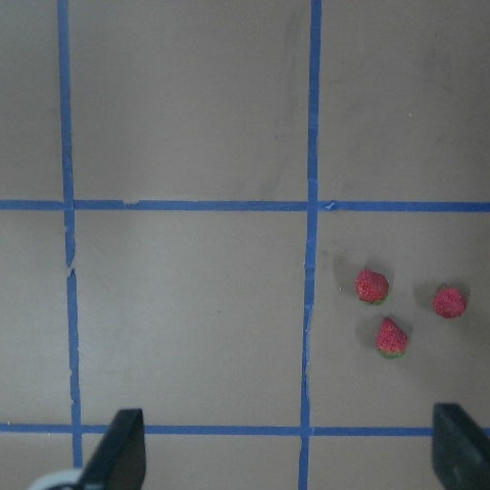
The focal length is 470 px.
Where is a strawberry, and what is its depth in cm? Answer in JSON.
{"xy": [392, 341], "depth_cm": 46.7}
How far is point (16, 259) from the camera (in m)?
0.483
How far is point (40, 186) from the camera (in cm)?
47.3
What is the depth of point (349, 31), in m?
0.453
